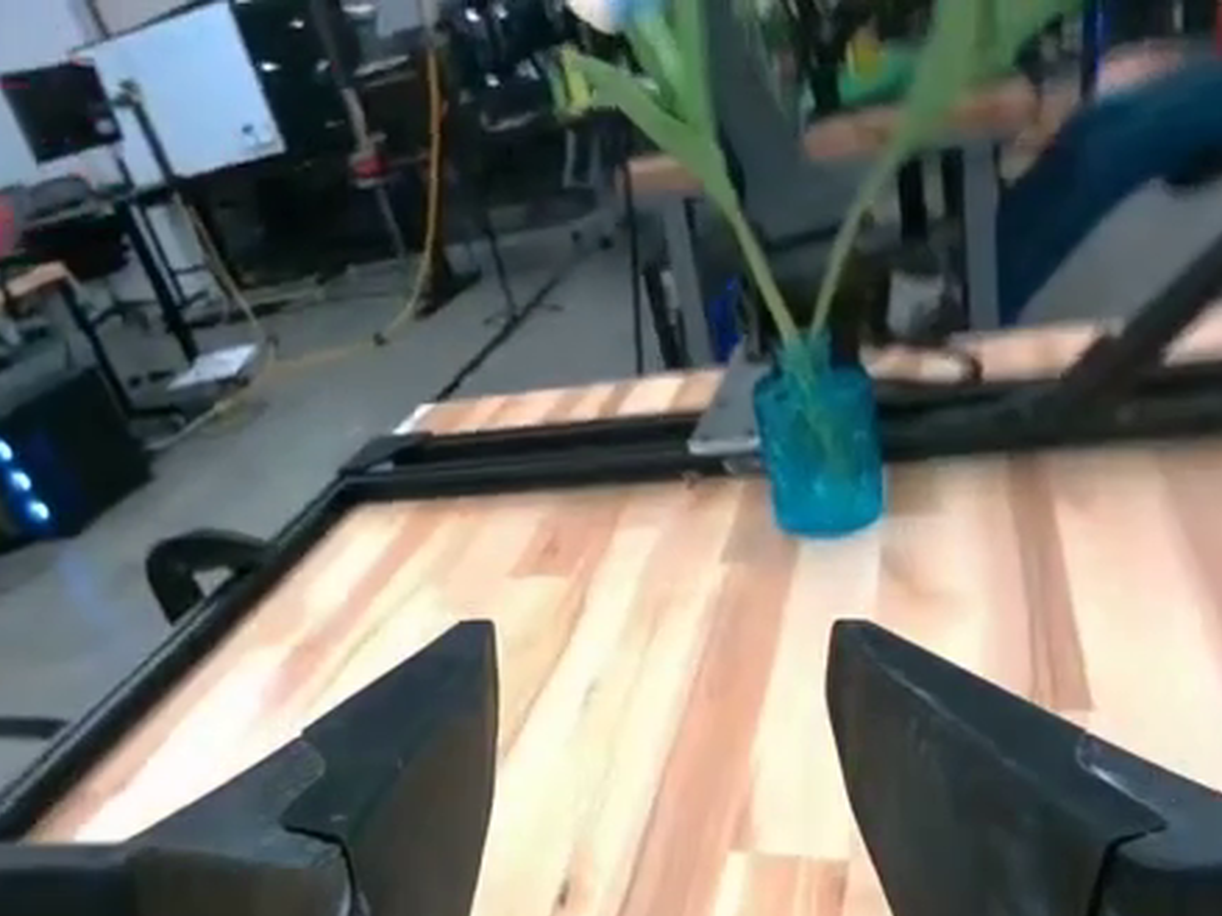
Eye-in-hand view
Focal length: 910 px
1. Determine whether the blue vase is narrower than 1 inch. (Y/N)
N.
2. What's the depth of the blue vase in this frame, in inches? No need to be exact.
19
